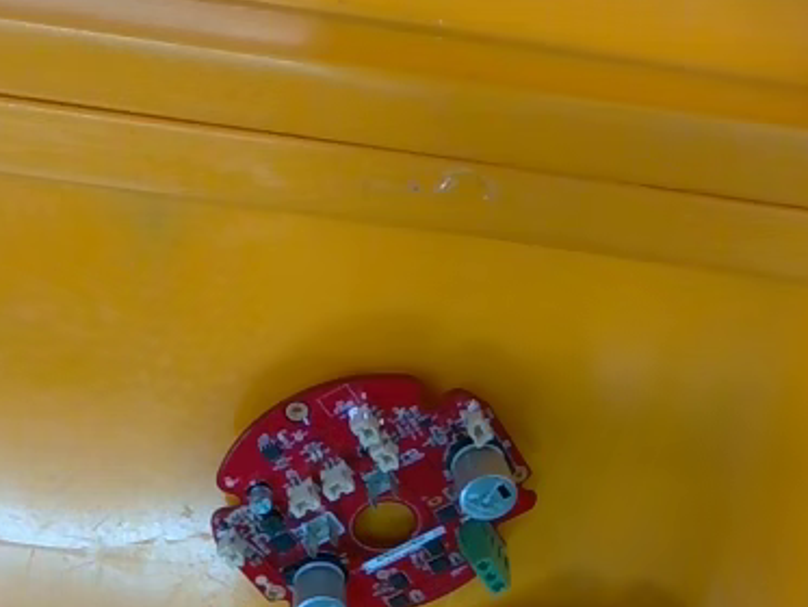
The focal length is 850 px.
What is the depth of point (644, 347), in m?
0.246
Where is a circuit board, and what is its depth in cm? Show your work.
Position in the image: (306, 475)
Endpoints: (216, 546), (514, 446)
Apparent size = √((514 − 216)² + (546 − 446)²) = 314 px
Actual size ≈ 9.2 cm
Distance = focal length × actual size ÷ apparent size = 850 × 9.2 ÷ 314 = 24.9 cm
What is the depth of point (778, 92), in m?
0.220
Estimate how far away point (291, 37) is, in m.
0.186
